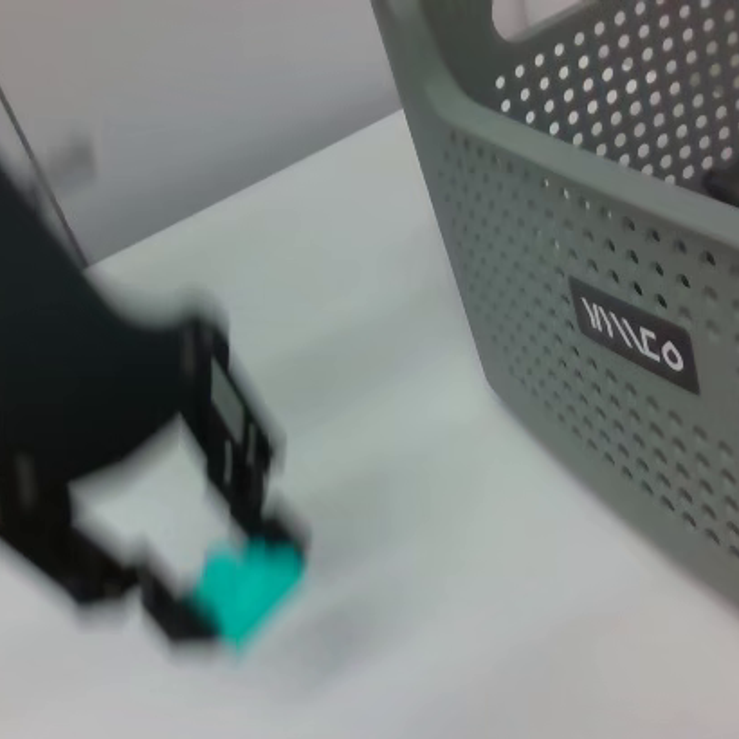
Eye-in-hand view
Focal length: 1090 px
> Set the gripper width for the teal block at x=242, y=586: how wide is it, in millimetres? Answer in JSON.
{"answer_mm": 32}
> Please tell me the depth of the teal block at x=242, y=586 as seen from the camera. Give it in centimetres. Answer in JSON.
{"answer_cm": 34.1}
